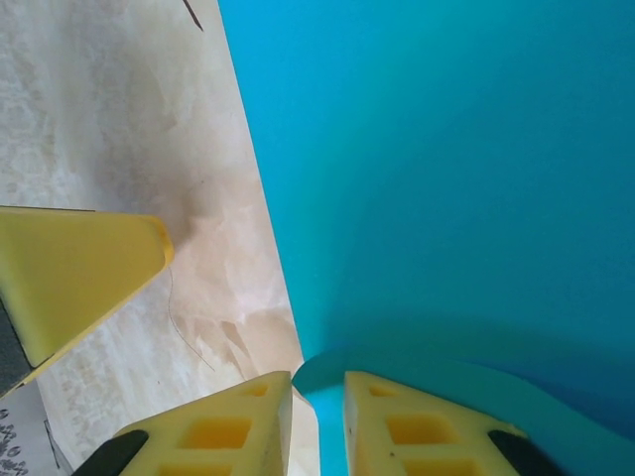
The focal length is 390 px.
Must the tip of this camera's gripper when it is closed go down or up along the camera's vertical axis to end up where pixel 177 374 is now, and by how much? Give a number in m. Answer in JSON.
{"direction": "down", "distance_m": 0.021}

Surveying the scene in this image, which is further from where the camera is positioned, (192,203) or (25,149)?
(25,149)

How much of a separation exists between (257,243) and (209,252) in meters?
0.026

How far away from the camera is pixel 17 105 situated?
0.808ft

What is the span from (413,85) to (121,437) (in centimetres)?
7.4

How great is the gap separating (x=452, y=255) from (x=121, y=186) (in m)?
0.143

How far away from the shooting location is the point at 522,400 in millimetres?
61

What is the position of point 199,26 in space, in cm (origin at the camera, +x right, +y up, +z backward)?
(-3.1, 5.7, -10.2)

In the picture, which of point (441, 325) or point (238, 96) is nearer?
point (441, 325)

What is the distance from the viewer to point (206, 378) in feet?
0.484

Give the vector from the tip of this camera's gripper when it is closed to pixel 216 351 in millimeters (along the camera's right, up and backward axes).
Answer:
(-36, -3, -44)

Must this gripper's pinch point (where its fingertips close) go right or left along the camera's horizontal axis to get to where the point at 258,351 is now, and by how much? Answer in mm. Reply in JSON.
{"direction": "left", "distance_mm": 19}

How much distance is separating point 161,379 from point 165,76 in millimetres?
133

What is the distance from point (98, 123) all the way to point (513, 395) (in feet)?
0.578

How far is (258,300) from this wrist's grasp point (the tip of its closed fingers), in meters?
0.032

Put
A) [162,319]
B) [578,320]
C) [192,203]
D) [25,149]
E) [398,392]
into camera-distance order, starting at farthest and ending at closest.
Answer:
[25,149] > [162,319] > [192,203] > [398,392] > [578,320]

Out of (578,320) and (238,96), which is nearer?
(578,320)

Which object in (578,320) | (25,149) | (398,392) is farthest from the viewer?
(25,149)

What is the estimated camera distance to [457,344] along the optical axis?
0.069m

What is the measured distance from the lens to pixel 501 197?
59mm

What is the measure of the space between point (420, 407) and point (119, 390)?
223 mm

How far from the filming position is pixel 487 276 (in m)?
0.063

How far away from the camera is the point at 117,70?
140mm

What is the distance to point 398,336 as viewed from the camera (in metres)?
0.078

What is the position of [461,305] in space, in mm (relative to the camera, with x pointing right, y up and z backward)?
(25, -11, -67)

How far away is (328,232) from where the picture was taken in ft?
0.274

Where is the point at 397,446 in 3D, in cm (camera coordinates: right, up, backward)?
(1.2, -3.2, -6.0)
